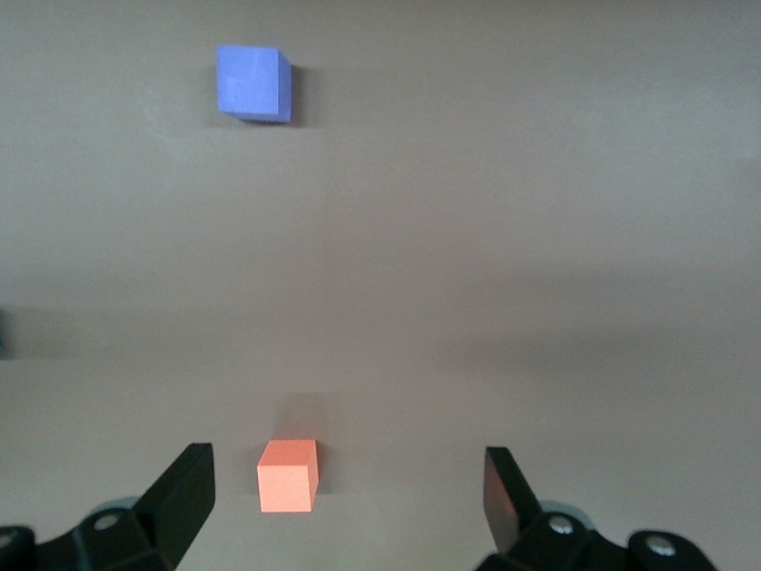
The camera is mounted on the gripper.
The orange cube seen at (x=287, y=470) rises 5.6 cm from the tabletop.
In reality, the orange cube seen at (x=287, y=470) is 7.2 cm wide.
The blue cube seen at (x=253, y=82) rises 6.0 cm from the tabletop.
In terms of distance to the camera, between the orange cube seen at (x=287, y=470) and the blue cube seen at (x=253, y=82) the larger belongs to the orange cube.
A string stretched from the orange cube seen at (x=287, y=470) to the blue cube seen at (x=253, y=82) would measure 42.8 cm.
